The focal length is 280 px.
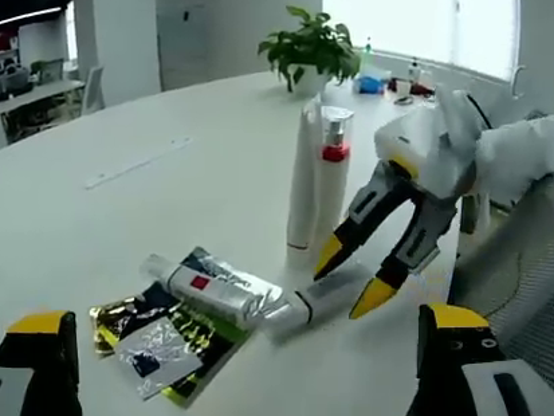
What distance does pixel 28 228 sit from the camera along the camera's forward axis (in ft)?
1.091

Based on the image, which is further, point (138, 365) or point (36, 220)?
point (36, 220)

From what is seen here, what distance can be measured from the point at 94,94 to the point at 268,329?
2030mm

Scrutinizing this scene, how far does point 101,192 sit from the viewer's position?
436 millimetres

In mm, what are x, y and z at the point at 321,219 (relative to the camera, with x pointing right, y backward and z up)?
(52, -333, -14)

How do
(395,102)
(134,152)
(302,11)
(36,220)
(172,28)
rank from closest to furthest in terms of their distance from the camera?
(36,220), (134,152), (302,11), (395,102), (172,28)

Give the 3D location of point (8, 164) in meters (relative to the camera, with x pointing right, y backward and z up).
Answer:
(-0.739, -0.516, 0.099)

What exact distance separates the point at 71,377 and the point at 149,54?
10.947 feet

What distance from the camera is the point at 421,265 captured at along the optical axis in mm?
218

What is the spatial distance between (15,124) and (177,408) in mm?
3999

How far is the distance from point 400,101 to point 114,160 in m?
1.088

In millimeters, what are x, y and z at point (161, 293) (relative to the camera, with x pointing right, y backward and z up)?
(-120, -275, -93)

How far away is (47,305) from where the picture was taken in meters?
0.236

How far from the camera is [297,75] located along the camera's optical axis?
0.982 meters

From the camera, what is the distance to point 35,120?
2.252 metres

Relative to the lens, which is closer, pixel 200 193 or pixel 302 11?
pixel 200 193

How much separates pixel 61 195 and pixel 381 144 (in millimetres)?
531

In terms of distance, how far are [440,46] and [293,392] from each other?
2517mm

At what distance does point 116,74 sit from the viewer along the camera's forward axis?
2.366 meters

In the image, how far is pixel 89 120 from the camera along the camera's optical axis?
80.3 centimetres

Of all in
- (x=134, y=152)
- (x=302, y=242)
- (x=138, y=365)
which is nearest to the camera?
(x=138, y=365)

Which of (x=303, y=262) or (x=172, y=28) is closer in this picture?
(x=303, y=262)

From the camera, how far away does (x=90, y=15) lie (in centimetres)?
187.7
